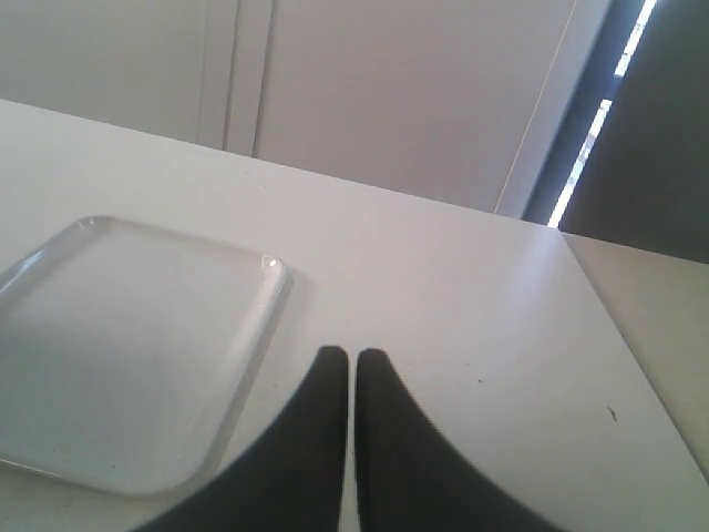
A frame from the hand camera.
Length of the straight line joining the tray located at column 134, row 345 and point column 136, row 238? Reply in plain English. -> Somewhere around 15.4 cm.
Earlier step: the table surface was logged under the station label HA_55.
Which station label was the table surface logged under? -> Station label HA_55
Which lies at the greater depth: the tray located at column 134, row 345 or point column 494, row 82? Reply in plain English. -> I think point column 494, row 82.
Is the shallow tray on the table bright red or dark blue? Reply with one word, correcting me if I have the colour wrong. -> White
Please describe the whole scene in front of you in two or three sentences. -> A pale, mostly bare tabletop fills much of the view, with a shallow, empty, round-cornered tray on the left. Light grey panels stand behind the table, with a dark area and a bright strip at the upper right. Two dark gripper fingers reach in from the bottom of the view.
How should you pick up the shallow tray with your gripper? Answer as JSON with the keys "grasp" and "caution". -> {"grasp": "pinch the raised rim with one finger inside and one outside", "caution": "lift slowly and keep it level so it does not tip"}
camera to point column 548, row 45 distance pls
Reply in plain English. -> 101.7 cm or so.
